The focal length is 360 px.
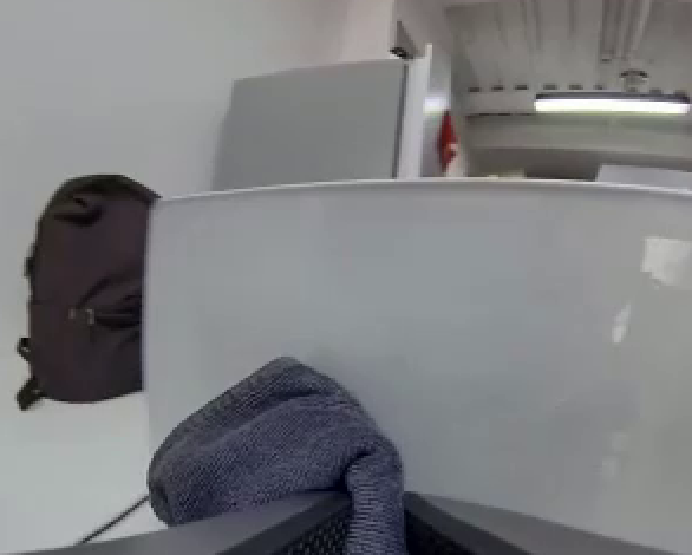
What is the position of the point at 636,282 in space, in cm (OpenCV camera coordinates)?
(8.1, 0.0, 8.1)

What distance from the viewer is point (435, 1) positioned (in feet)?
5.965

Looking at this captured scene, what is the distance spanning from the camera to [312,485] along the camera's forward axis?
0.096 m

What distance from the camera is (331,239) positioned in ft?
0.428

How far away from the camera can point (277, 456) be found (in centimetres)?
10.0

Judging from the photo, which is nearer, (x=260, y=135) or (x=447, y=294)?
(x=447, y=294)

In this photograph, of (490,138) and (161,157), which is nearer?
(161,157)

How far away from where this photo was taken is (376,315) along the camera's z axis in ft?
0.396

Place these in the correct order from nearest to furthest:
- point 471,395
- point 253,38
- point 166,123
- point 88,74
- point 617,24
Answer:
1. point 471,395
2. point 88,74
3. point 166,123
4. point 253,38
5. point 617,24

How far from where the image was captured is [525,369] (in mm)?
96

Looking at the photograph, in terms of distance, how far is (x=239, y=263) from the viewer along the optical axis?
0.507 feet

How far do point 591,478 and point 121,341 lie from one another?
1.993 feet

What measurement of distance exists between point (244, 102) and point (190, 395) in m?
0.929

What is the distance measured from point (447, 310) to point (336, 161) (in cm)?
75.0

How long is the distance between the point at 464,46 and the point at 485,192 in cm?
324.7

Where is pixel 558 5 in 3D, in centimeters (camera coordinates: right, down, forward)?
(137.9, -186.9, 185.9)

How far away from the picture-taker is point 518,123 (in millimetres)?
3360
